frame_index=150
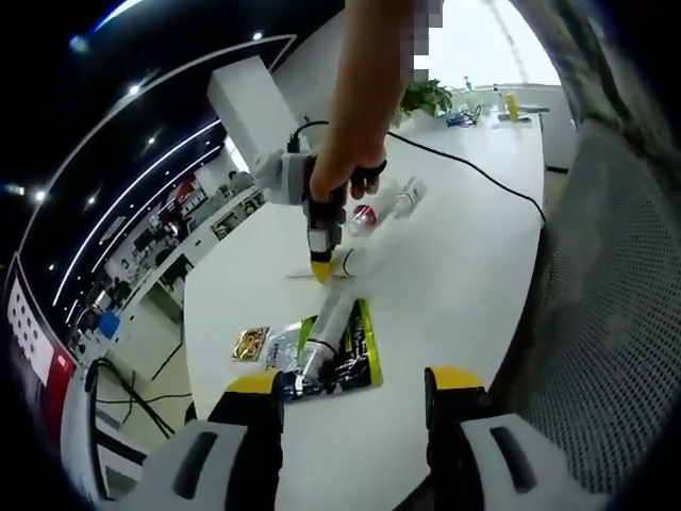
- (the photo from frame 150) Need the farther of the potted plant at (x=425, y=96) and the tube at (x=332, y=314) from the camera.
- the potted plant
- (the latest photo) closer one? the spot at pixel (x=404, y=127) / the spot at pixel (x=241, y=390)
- the spot at pixel (x=241, y=390)
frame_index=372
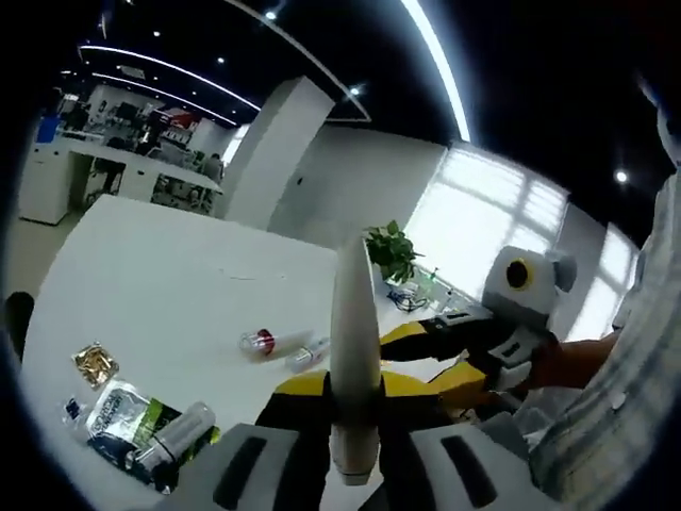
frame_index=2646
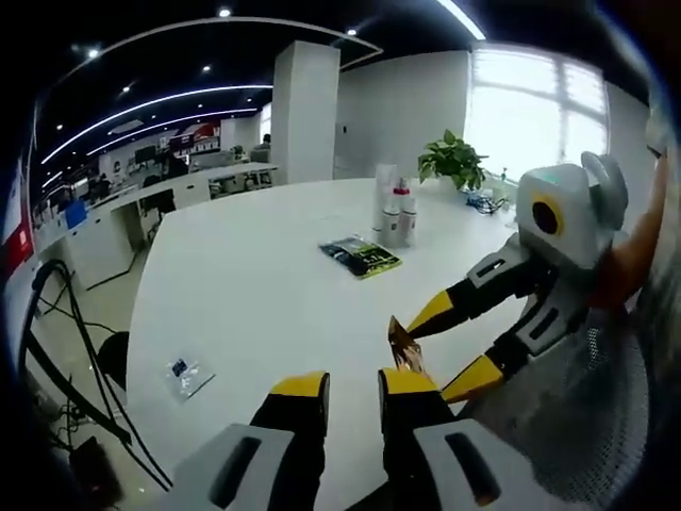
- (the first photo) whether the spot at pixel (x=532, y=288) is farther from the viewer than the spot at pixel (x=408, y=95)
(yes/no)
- no
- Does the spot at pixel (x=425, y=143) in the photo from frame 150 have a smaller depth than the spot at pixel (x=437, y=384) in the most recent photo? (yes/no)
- no
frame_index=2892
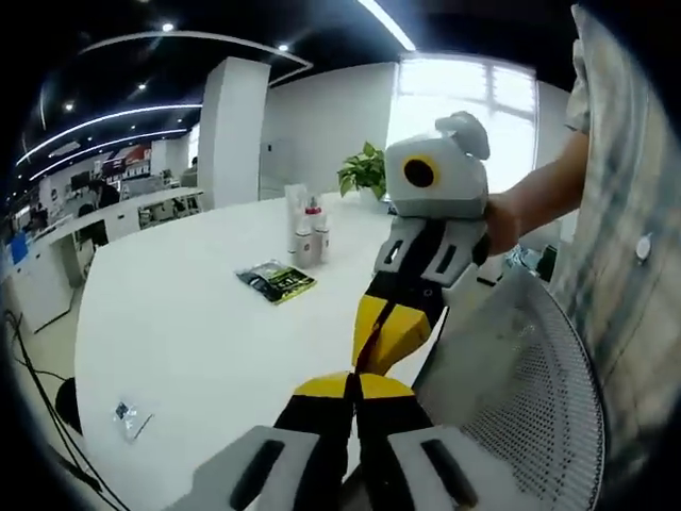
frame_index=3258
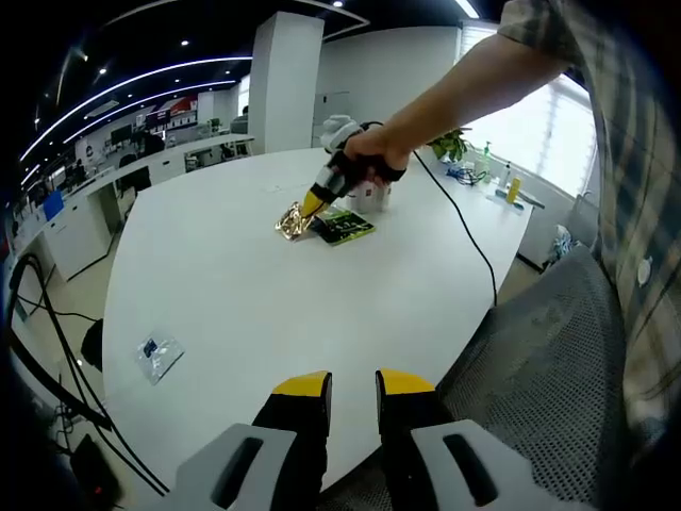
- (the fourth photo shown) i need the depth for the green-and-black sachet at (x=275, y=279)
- about 44.1 cm
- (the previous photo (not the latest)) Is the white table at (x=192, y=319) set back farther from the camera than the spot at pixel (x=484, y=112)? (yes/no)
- no
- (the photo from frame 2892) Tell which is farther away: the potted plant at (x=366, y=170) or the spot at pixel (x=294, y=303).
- the potted plant at (x=366, y=170)
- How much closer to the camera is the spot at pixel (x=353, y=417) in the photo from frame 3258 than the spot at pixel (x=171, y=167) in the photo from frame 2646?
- 229.0 cm
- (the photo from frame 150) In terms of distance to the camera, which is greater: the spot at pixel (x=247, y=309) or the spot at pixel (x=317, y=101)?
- the spot at pixel (x=317, y=101)
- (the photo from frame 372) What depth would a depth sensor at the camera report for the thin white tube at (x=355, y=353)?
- about 9.3 cm
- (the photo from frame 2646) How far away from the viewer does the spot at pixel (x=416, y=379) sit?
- about 8.9 cm
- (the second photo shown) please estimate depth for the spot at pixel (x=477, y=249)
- about 234.9 cm
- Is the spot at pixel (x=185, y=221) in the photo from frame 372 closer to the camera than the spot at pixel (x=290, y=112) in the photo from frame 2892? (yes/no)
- yes
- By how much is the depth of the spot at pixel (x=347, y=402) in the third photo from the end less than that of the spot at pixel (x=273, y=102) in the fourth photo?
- 259.8 cm
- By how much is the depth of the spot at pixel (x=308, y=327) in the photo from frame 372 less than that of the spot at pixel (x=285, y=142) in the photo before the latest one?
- 240.3 cm
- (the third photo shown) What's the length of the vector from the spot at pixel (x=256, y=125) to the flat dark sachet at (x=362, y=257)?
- about 610.9 cm
